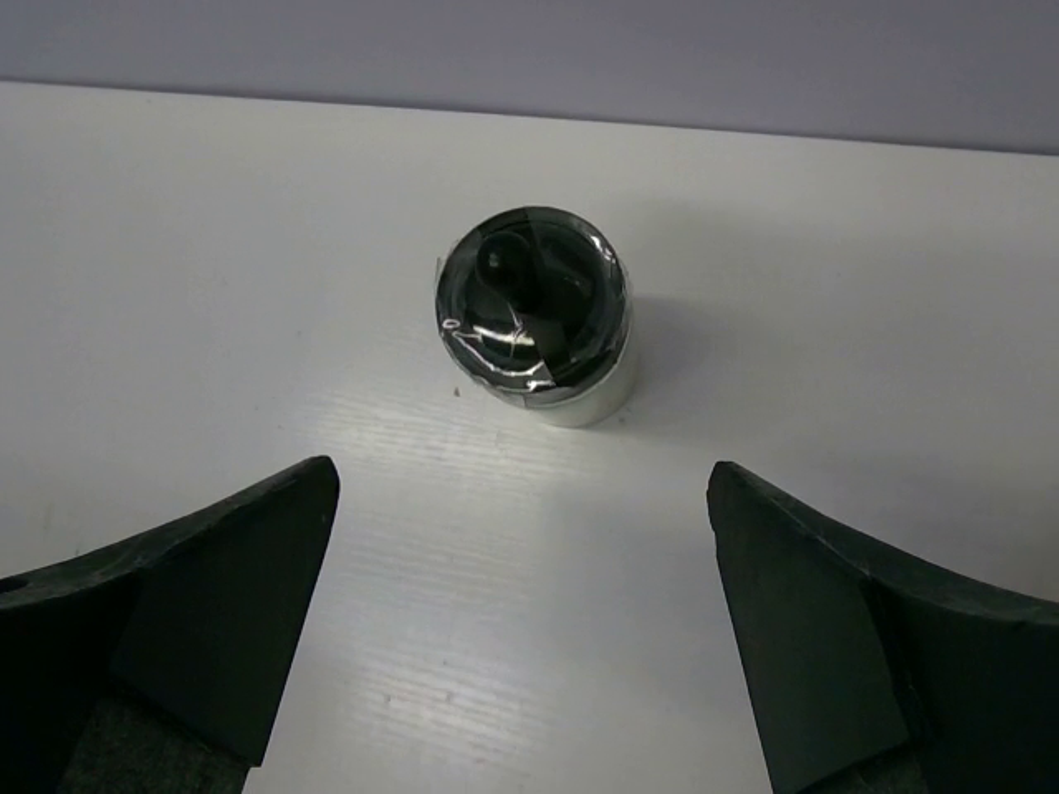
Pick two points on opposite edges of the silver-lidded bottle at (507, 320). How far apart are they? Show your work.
Actual span ≈ 6.1 cm
Endpoints: (438, 327), (631, 309)
Span in the image = √((631 - 438)² + (327 - 309)²) = 194 px
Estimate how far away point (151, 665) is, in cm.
8.2
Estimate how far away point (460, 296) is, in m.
0.206
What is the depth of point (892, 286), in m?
0.289
